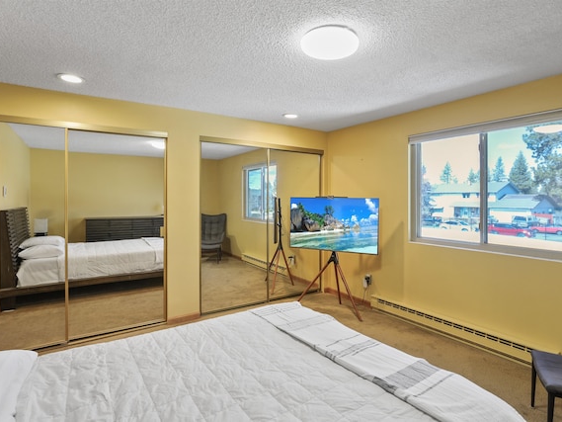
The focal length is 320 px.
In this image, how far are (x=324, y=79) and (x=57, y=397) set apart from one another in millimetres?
2716

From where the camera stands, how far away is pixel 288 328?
2.05 metres

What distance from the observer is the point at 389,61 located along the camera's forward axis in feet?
7.77

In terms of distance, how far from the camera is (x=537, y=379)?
2.45m

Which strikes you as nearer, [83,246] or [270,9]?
[270,9]

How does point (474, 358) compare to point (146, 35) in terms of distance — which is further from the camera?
point (474, 358)

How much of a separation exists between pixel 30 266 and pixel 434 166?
433cm

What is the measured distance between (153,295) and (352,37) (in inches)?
129

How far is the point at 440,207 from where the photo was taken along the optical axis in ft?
11.7

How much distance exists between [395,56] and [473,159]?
1.60m

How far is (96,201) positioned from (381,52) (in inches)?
117

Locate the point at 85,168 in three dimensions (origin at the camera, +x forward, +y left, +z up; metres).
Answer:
(3.23, 1.96, 0.43)

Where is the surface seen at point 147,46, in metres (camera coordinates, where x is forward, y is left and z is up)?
(2.17, 0.90, 1.11)

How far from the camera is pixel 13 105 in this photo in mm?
2889

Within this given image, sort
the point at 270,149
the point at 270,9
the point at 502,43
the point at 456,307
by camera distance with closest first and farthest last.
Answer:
the point at 270,9, the point at 502,43, the point at 456,307, the point at 270,149

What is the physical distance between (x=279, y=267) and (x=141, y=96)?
2.73 m

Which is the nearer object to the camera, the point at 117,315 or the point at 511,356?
the point at 511,356

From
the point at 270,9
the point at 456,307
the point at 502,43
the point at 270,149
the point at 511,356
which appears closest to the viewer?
the point at 270,9

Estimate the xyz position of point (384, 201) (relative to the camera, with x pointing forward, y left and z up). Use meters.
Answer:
(4.03, -1.33, 0.13)

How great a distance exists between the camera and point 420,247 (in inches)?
143

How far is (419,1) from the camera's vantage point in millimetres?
1639

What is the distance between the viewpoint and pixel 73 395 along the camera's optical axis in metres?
1.36

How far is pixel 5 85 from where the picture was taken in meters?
2.85
